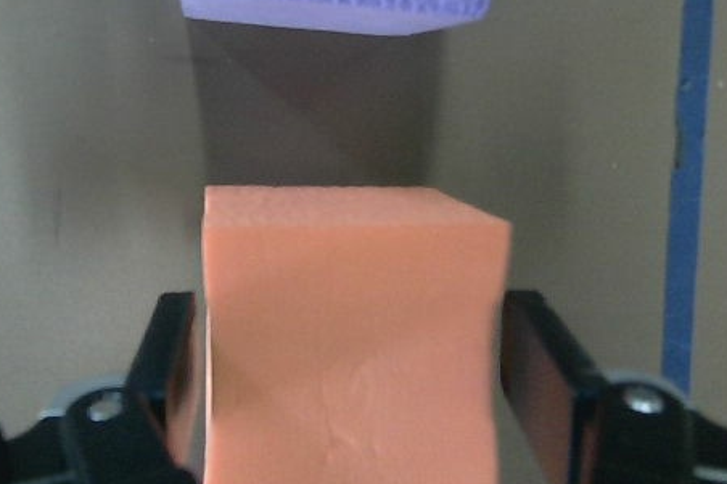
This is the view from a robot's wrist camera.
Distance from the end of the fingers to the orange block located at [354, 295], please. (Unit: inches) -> 0.6 inches
